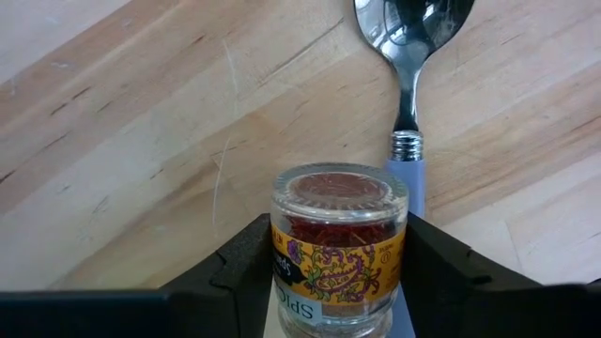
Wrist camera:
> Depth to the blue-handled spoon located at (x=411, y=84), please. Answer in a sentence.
Seen from the camera, the blue-handled spoon located at (x=411, y=84) lies at a depth of 10.1 centimetres.
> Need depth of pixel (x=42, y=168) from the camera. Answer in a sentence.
Measured from the camera, pixel (x=42, y=168) is 10.7 centimetres away.
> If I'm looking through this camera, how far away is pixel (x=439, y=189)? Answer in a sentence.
The depth of pixel (x=439, y=189) is 11.8 centimetres.
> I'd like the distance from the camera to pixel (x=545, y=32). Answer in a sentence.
Seen from the camera, pixel (x=545, y=32) lies at a depth of 10.0 centimetres.
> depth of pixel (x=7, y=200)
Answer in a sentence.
Pixel (x=7, y=200) is at a depth of 11.0 centimetres.
